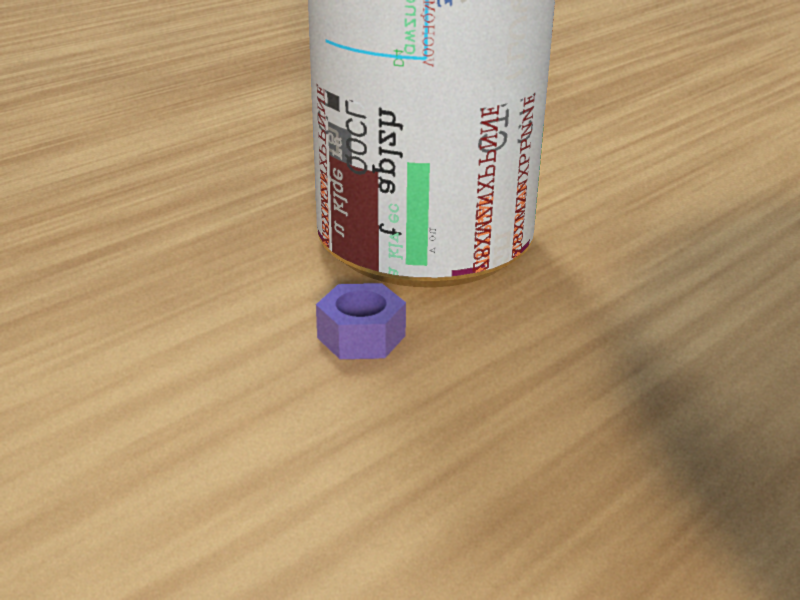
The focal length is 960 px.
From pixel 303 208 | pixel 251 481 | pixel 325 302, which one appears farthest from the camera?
pixel 303 208

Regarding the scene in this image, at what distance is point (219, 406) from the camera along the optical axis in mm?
181

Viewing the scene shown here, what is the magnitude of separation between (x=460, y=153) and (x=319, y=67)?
35mm

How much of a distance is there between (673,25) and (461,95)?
0.838 feet

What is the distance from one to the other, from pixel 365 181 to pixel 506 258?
0.038 m

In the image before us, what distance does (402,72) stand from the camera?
0.190 metres

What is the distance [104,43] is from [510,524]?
298 mm

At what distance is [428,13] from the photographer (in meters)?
0.184

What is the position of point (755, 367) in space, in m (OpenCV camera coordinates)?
(0.072, 0.014, 0.193)

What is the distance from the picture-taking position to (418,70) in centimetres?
18.9

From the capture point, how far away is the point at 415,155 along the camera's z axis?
19.9cm

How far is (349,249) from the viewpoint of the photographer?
0.713 ft

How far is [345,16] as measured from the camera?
0.625 ft

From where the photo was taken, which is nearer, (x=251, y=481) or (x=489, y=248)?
(x=251, y=481)

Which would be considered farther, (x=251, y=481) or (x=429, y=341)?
(x=429, y=341)

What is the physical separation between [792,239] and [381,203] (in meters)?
0.109

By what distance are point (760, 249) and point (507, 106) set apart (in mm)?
82

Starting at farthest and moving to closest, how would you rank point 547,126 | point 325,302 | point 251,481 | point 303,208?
point 547,126 > point 303,208 > point 325,302 > point 251,481

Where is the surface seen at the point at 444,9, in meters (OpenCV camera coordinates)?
(0.008, -0.055, 0.183)

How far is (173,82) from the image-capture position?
0.342 meters

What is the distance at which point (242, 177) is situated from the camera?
27.1 centimetres

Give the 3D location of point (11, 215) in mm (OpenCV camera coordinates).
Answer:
(-101, -22, 249)
